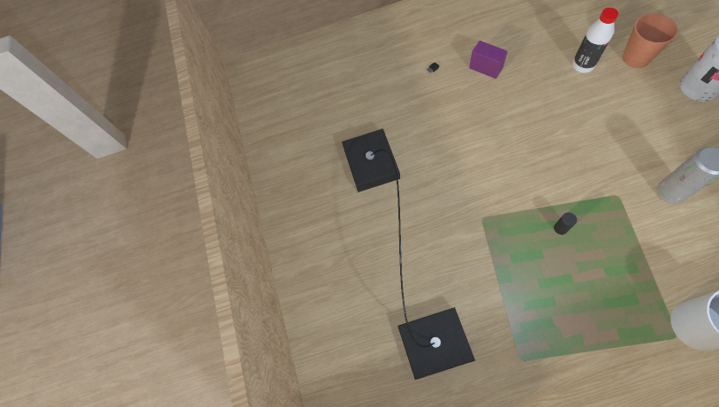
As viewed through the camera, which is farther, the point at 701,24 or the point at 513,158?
the point at 701,24

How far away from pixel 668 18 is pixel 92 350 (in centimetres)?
199.2

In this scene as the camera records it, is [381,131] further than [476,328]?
Yes

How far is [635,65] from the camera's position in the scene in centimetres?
95.8

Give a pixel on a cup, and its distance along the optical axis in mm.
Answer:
[651,31], 939 mm

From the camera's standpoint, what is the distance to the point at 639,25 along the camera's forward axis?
926mm

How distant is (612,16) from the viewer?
0.847 meters

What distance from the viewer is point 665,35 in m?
0.919

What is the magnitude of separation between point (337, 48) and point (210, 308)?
41.43 inches

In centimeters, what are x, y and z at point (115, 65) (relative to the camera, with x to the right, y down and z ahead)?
(-121.6, -68.7, 213.6)

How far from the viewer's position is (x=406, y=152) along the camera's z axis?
0.951m

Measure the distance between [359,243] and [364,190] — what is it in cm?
11.8

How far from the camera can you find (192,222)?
5.708ft

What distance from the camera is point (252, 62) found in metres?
1.108

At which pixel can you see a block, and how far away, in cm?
(488, 59), 96.0 cm

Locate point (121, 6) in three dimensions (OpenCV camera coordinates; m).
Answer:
(-1.278, -1.058, 2.302)

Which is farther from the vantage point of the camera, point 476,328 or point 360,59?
point 360,59

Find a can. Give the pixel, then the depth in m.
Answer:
(693, 175), 0.744 m

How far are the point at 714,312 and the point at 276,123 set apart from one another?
0.938 metres

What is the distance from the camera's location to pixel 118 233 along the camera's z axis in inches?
69.29

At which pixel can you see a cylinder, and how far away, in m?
[565, 223], 0.794 m
